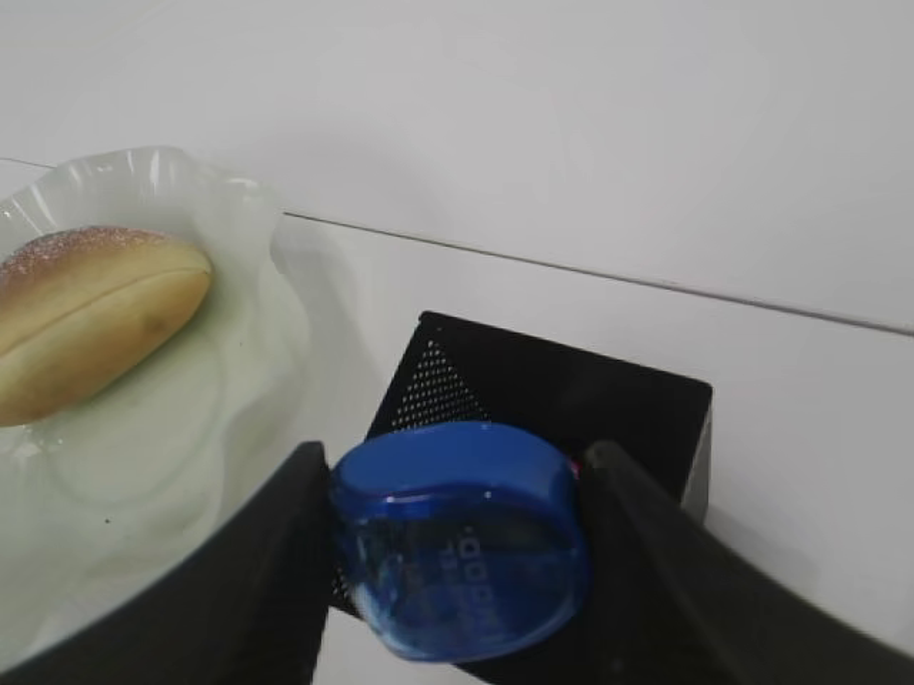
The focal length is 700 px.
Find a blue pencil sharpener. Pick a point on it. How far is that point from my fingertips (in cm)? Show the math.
Where the fingertips would meet: pixel (453, 462), depth: about 12.1 cm
Blue pencil sharpener: pixel (461, 541), depth: about 10.5 cm
Ahead = object depth - fingertip depth = 10.5 - 12.1 = -1.6 cm
Right of the fingertips: about 0.1 cm
Down from the fingertips: about 0.8 cm
Straight-line distance = sqrt(ahead^2 + right^2 + down^2) = sqrt((-1.6)^2 + 0.1^2 + 0.8^2) = 1.8 cm
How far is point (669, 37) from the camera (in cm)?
34.0
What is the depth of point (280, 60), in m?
0.419
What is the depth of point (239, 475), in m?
0.294
